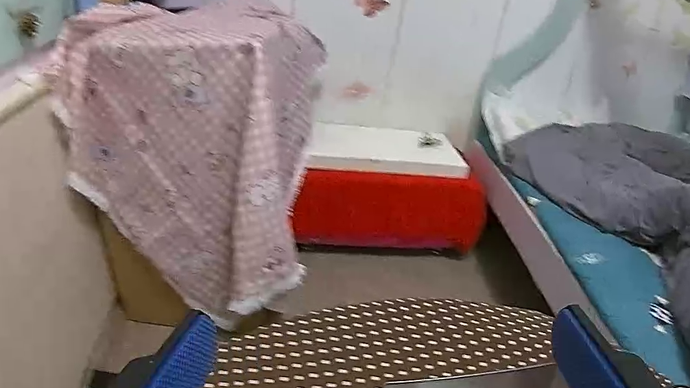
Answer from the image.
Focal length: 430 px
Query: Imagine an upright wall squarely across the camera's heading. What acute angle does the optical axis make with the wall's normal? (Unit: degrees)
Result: 30
